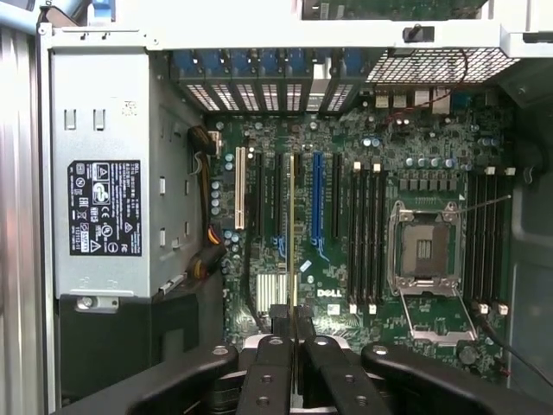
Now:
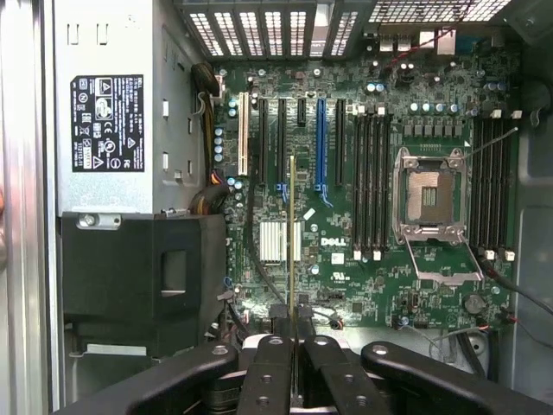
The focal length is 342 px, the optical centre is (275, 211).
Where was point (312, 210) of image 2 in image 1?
[308, 262]
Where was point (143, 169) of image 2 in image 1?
[140, 254]
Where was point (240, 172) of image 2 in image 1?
[237, 226]
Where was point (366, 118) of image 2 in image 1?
[362, 173]
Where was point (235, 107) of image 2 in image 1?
[232, 161]
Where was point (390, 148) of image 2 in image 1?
[386, 201]
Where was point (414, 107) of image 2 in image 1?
[409, 162]
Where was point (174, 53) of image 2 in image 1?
[170, 124]
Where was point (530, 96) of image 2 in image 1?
[523, 152]
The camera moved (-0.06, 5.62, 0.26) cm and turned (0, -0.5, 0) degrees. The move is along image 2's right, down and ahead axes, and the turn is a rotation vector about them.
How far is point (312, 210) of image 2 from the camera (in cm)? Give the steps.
Match in image 1: (308, 262)
Lens distortion: small
Corrected for the turn = (308, 262) rotated by (0, 0.5, 0) degrees = (311, 262)
Parallax in y = 262 - 210 = 52 px
Pixels from centre = 262 - 211 = 51 px
Depth = (focal length * move down - pixels from centre * move ahead) / parallax = (342 * 5.62 - 51 * 0.26) / 52 = (1922.04 - 13.26) / 52 = 1908.78 / 52 = 36.7 cm
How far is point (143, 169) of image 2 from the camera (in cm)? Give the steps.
Match in image 1: (140, 254)
Lens distortion: small
Corrected for the turn = (140, 254) rotated by (0, 0.5, 0) degrees = (143, 254)
Parallax in y = 254 - 169 = 85 px
Pixels from centre = 254 - 211 = 43 px
Depth = (focal length * move down - pixels from centre * move ahead) / parallax = (342 * 5.62 - 43 * 0.26) / 85 = (1922.04 - 11.18) / 85 = 1910.86 / 85 = 22.5 cm
